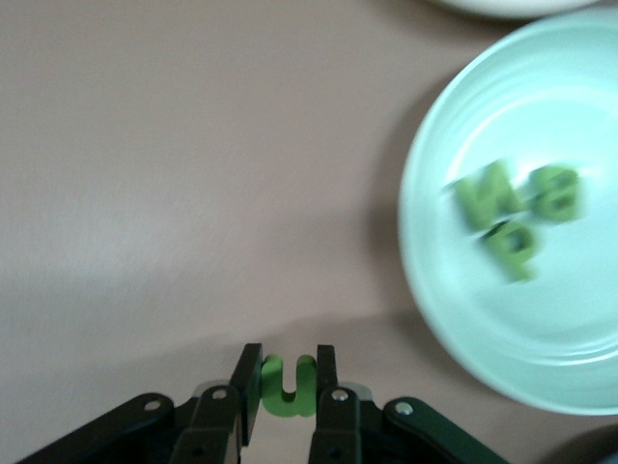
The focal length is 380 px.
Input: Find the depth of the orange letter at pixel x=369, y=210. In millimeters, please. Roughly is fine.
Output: Not visible.
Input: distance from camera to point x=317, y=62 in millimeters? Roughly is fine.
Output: 199 millimetres.
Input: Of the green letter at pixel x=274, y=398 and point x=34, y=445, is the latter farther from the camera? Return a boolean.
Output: True
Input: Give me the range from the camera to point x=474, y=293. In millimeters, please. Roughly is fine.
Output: 194 millimetres.
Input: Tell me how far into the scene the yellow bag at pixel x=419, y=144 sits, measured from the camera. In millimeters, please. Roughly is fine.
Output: Not visible.
